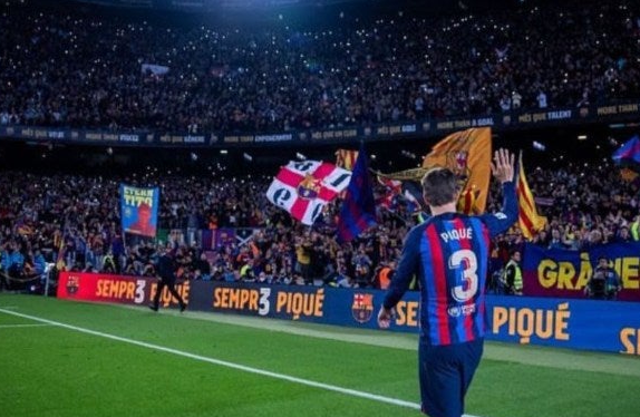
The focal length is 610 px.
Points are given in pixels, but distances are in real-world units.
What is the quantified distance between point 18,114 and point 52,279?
660 inches

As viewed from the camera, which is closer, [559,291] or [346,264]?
[559,291]

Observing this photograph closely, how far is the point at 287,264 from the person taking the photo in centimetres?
2245

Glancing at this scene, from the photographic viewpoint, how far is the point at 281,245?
78.1 ft

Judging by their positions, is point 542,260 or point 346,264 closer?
point 542,260

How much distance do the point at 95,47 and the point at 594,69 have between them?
34614 millimetres

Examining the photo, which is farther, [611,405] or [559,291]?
[559,291]

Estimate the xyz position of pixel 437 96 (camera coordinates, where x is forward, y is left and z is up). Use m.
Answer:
(34.18, -6.74, 6.40)

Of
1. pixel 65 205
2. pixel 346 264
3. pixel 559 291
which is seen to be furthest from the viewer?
pixel 65 205

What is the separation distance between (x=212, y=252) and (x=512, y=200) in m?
26.9

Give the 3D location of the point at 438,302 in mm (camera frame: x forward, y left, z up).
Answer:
(3731, -746, -591)

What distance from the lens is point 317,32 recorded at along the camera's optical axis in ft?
149

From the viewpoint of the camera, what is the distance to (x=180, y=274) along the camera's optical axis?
24.9 m

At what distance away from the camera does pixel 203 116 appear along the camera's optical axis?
4063cm

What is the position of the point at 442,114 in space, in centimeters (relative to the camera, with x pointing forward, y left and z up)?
(3214, -658, 506)

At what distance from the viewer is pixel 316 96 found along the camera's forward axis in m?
39.5

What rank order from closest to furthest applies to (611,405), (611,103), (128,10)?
(611,405)
(611,103)
(128,10)

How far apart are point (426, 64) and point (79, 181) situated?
24.1 m

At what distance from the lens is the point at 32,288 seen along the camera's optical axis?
26.7 metres

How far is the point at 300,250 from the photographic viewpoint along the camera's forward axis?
800 inches

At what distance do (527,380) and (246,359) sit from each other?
4.57 metres

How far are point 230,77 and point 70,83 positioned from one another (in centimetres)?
1042

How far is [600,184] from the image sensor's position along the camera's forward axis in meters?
27.1
